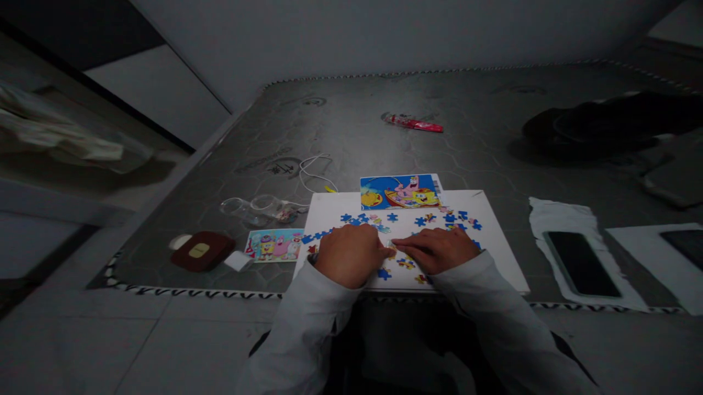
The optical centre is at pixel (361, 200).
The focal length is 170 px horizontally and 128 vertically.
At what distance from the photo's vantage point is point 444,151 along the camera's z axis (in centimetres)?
59.4

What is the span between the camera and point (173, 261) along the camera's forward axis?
40.9cm

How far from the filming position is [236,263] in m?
0.394

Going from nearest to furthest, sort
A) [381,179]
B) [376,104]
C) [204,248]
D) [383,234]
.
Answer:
[383,234]
[381,179]
[204,248]
[376,104]

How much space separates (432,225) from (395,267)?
114mm

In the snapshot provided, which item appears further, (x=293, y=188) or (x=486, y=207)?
(x=293, y=188)

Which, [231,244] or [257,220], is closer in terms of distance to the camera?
[231,244]

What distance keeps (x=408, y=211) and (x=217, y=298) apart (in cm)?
48.6

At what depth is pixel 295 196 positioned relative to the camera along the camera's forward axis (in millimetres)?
520

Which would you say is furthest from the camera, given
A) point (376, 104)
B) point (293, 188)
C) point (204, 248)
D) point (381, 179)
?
point (376, 104)

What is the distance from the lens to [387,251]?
0.256 m

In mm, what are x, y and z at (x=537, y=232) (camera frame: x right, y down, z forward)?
(411, 98, 398)

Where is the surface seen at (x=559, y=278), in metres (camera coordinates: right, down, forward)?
(0.404, 0.212, 0.347)

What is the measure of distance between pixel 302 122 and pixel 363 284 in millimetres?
868

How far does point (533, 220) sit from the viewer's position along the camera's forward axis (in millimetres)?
414

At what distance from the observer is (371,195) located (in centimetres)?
34.4

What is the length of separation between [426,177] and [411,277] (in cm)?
24.8

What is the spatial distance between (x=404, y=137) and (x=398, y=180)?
0.405 metres

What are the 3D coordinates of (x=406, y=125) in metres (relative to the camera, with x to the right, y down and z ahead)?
(0.174, -0.389, 0.668)

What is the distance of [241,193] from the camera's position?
54.4cm

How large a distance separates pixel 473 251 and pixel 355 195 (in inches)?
8.90

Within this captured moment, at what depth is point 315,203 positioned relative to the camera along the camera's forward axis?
34.6 cm
